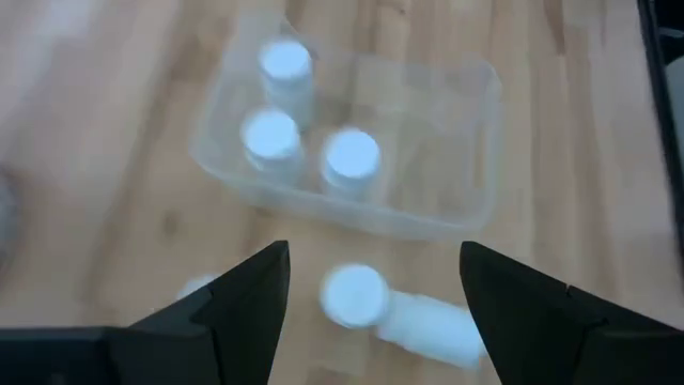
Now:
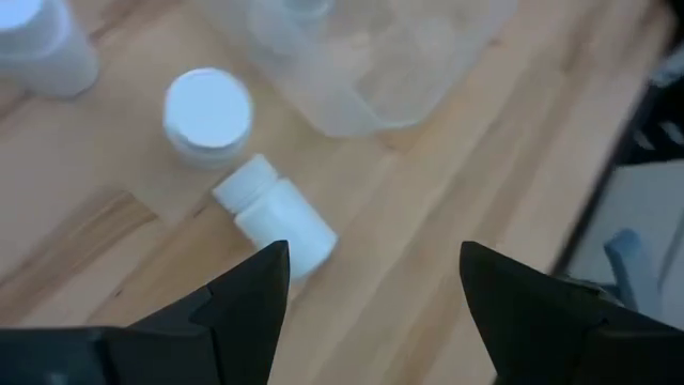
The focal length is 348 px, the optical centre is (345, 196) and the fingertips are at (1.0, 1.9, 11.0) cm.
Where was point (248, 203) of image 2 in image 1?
[405, 331]
